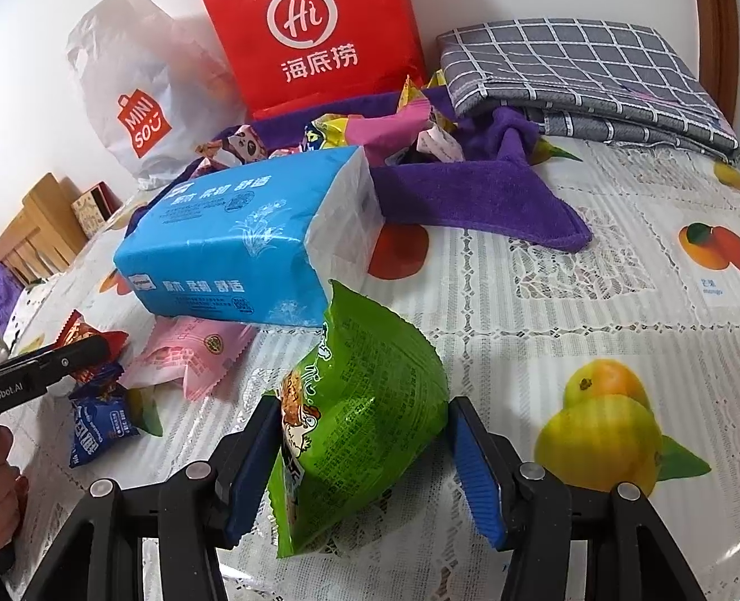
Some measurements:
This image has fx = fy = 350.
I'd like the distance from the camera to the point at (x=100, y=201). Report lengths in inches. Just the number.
26.0
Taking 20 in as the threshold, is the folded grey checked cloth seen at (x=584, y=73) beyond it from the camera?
no
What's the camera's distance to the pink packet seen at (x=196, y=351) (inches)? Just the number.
5.9
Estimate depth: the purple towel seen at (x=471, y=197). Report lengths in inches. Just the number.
7.2
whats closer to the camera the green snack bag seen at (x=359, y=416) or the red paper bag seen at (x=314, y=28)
green snack bag
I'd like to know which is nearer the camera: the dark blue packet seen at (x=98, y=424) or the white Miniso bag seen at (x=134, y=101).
dark blue packet
